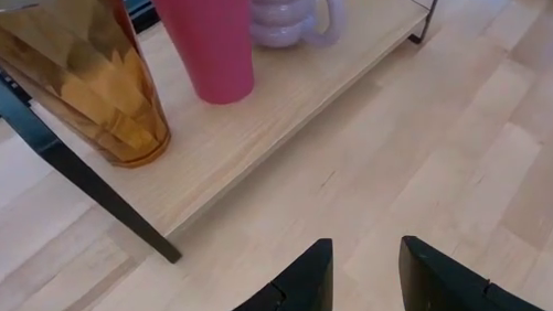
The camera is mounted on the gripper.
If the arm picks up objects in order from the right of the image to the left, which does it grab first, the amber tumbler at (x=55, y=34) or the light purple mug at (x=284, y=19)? The light purple mug
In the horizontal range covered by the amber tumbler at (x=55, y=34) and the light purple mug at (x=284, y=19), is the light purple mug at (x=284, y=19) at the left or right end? Right
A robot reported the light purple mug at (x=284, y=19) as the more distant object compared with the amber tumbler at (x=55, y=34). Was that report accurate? Yes
